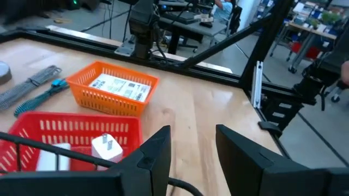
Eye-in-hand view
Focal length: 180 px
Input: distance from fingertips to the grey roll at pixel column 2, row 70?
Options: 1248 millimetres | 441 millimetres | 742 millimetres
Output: 441 millimetres
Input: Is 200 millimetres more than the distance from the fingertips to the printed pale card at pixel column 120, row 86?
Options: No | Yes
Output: No
